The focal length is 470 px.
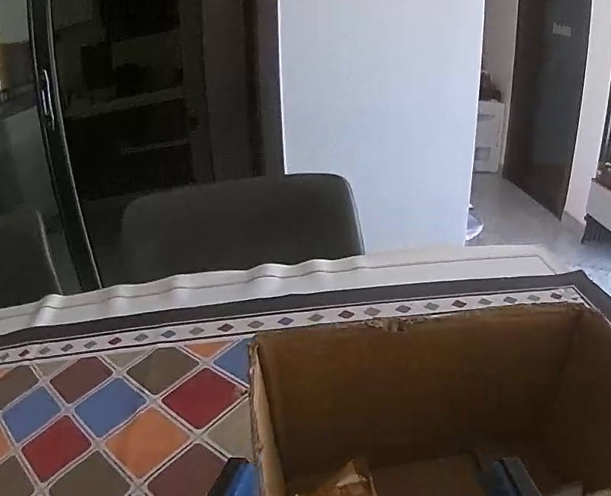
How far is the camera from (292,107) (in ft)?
4.264

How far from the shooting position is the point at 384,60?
4.133ft

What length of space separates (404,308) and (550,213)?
8.681 feet

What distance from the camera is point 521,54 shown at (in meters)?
2.974

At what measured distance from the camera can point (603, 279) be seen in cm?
197.2

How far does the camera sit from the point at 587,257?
2187 millimetres

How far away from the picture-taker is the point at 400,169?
1412 millimetres

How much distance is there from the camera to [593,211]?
7.199 feet

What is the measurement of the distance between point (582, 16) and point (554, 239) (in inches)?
56.23

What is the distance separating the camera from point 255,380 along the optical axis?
23.6 cm

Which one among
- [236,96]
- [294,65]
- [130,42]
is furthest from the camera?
[130,42]

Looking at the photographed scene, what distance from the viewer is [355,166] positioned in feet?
4.580

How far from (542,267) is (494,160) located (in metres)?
3.104

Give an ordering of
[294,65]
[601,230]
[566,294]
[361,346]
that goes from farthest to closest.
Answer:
[601,230] → [294,65] → [566,294] → [361,346]

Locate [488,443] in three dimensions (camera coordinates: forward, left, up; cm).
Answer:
(33.0, -14.7, -15.5)

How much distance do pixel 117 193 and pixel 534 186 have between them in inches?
118.81

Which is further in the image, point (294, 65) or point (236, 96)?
point (236, 96)

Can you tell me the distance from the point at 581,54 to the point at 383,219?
194.5 centimetres

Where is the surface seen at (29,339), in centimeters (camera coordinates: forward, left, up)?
(56.3, 38.9, -10.4)

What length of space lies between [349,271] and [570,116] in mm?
2597

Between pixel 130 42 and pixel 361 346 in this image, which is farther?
pixel 130 42

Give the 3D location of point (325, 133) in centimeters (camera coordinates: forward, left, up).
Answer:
(134.5, -5.1, 33.8)

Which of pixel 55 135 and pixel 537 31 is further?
pixel 537 31
